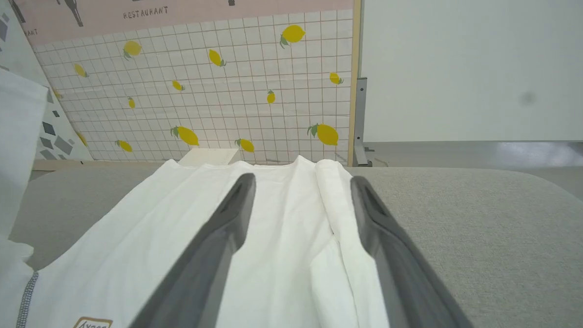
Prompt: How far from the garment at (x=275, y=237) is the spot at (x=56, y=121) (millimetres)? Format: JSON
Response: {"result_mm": 1392}

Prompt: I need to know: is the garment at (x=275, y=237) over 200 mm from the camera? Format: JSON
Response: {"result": true}

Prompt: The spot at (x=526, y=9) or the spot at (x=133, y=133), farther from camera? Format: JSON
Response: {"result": "spot at (x=133, y=133)"}

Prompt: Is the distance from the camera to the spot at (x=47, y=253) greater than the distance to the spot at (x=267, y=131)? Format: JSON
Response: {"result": false}

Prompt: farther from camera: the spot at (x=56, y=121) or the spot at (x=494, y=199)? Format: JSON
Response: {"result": "spot at (x=56, y=121)"}

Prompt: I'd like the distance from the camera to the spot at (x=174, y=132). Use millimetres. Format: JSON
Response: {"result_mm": 1039}

